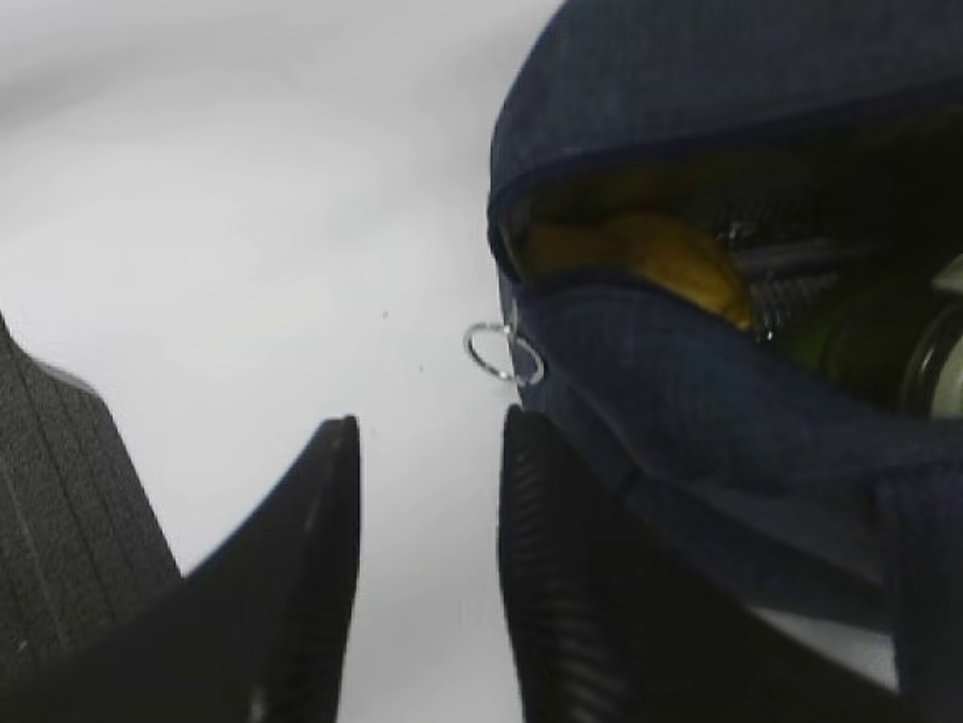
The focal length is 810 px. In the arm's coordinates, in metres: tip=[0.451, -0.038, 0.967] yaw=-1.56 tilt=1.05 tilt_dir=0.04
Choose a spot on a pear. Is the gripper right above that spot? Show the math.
Pear: pixel (658, 249)
Where the gripper would land: (450, 704)
Error right in the picture ≈ 0.083 m
Error up in the picture ≈ 0.139 m
Picture right, in the arm's axes = (cos(yaw), sin(yaw)) = (cos(-1.56), sin(-1.56)) = (0.011, -1.000)
Picture up, in the arm's axes = (-sin(yaw), cos(yaw)) = (1.000, 0.011)
Move = error right · picture right + error up · picture up = 0.083 · (0.011, -1.000) + 0.139 · (1.000, 0.011) = (0.140, -0.081) m
Goal = tip + move = (0.451, -0.038) + (0.140, -0.081) = (0.591, -0.119) m
Length of the move = √(0.140² + (-0.081)²) = 0.162 m
Lined up (within 0.02 m)? 0.162 ≥ 0.02, so no
